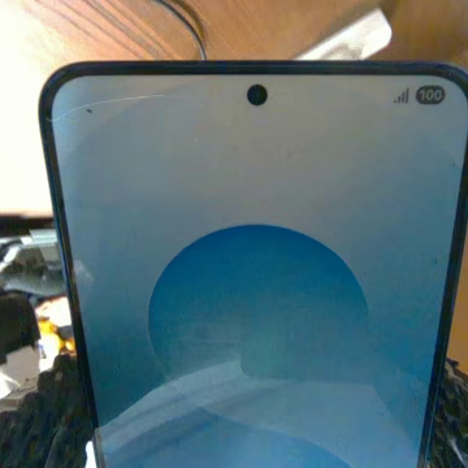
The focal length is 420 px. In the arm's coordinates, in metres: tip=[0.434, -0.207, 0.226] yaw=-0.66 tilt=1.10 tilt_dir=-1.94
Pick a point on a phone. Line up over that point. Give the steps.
Phone: at (263, 180)
Going straight down, the gripper lands at: (264, 384)
Gap right in the picture: about 0.020 m
Gap up in the picture: about 0.025 m
Picture right, in the arm's axes = (cos(yaw), sin(yaw)) = (cos(-0.66), sin(-0.66)) = (0.790, -0.613)
Picture up, in the arm's axes = (-sin(yaw), cos(yaw)) = (0.613, 0.790)
Move = gap right * picture right + gap up * picture up = 0.020 * (0.790, -0.613) + 0.025 * (0.613, 0.790) = (0.031, 0.007) m
Target = tip + move = (0.434, -0.207) + (0.031, 0.007) = (0.465, -0.200) m
Length of the move = sqrt(0.031^2 + 0.007^2) = 0.032 m
Lined up before moving (within 0.02 m)? 0.032 >= 0.02, so no
